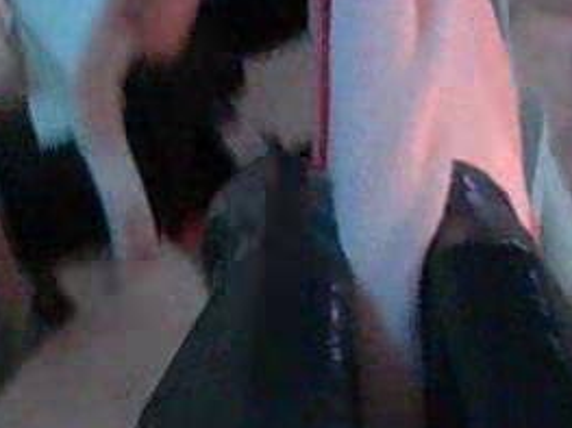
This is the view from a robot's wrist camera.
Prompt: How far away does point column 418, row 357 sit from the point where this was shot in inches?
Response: 2.8 in

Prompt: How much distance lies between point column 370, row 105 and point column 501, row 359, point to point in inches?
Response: 1.0 in

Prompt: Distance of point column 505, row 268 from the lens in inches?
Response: 2.7 in

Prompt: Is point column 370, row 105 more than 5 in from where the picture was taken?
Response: nope

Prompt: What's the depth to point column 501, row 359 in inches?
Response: 2.5 in

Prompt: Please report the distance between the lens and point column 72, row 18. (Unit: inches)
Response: 7.2 in

